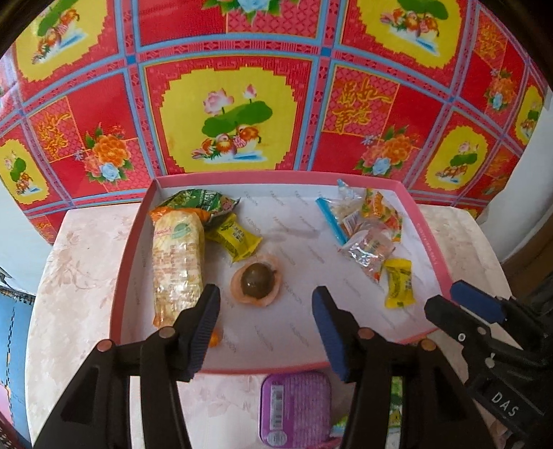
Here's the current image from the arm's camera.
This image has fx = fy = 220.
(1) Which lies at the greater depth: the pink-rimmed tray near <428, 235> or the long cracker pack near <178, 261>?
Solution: the pink-rimmed tray
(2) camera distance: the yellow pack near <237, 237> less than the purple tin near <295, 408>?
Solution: no
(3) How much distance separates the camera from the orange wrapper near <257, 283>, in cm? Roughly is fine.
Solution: approx. 16cm
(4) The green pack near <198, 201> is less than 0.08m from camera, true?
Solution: no
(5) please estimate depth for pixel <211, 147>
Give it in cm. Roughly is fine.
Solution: approx. 18cm
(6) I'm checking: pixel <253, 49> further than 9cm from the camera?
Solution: yes
